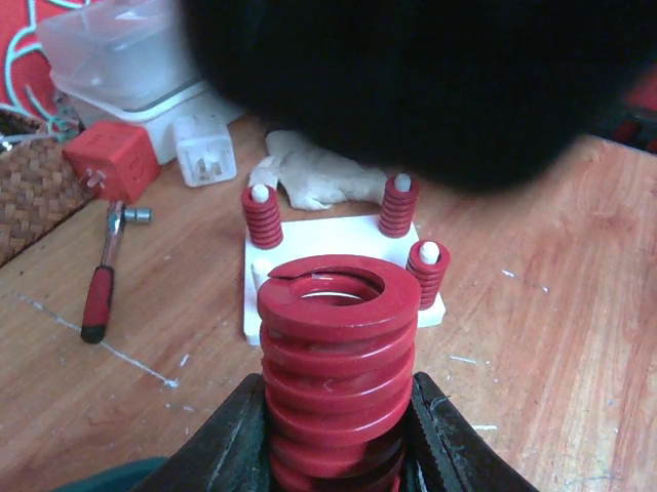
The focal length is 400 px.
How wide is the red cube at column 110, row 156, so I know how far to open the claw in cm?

7.9 centimetres

